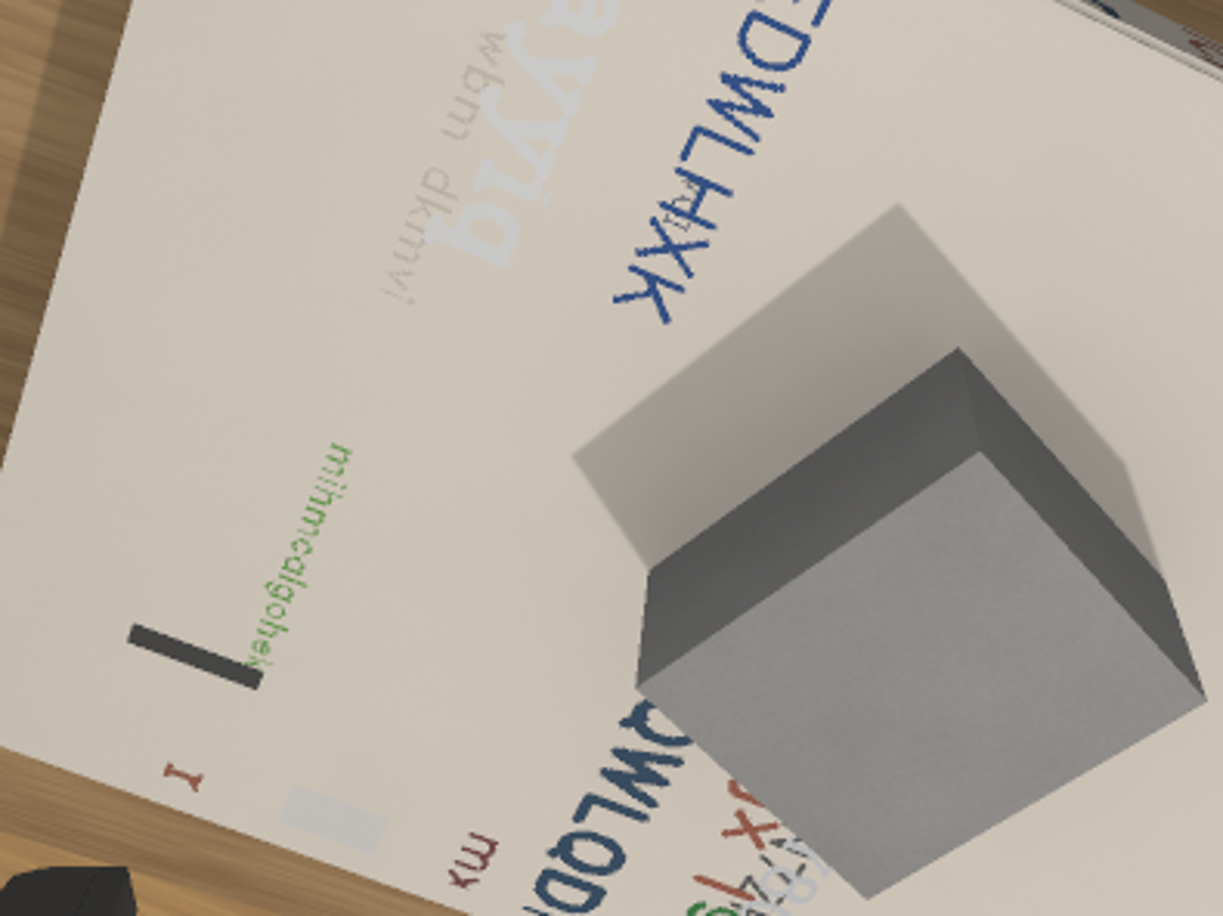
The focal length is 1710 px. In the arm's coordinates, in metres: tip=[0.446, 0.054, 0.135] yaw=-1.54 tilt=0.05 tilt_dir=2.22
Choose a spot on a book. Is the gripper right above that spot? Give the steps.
Book: pixel (667, 255)
Going straight down, the gripper lands at: (740, 233)
Gap right in the picture ≈ -0.009 m
Gap up in the picture ≈ -0.003 m
Picture right, in the arm's axes = (cos(yaw), sin(yaw)) = (cos(-1.54), sin(-1.54)) = (0.031, -1.000)
Picture up, in the arm's axes = (-sin(yaw), cos(yaw)) = (1.000, 0.031)
Move = gap right * picture right + gap up * picture up = -0.009 * (0.031, -1.000) + (-0.003) * (1.000, 0.031) = (-0.003, 0.009) m
Goal = tip + move = (0.446, 0.054) + (-0.003, 0.009) = (0.443, 0.063) m
Length of the move = sqrt((-0.003)^2 + 0.009^2) = 0.009 m
Lined up (within 0.02 m)? 0.009 < 0.02, so yes
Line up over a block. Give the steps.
Block: pixel (914, 632)
Going straight down, the gripper lands at: (740, 233)
Gap right in the picture ≈ 0.022 m
Gap up in the picture ≈ -0.041 m
Picture right, in the arm's axes = (cos(yaw), sin(yaw)) = (cos(-1.54), sin(-1.54)) = (0.031, -1.000)
Picture up, in the arm's axes = (-sin(yaw), cos(yaw)) = (1.000, 0.031)
Move = gap right * picture right + gap up * picture up = 0.022 * (0.031, -1.000) + (-0.041) * (1.000, 0.031) = (-0.040, -0.023) m
Goal = tip + move = (0.446, 0.054) + (-0.040, -0.023) = (0.406, 0.031) m
Length of the move = sqrt((-0.040)^2 + (-0.023)^2) = 0.046 m
Lined up already (within 0.02 m)? 0.046 >= 0.02, so no
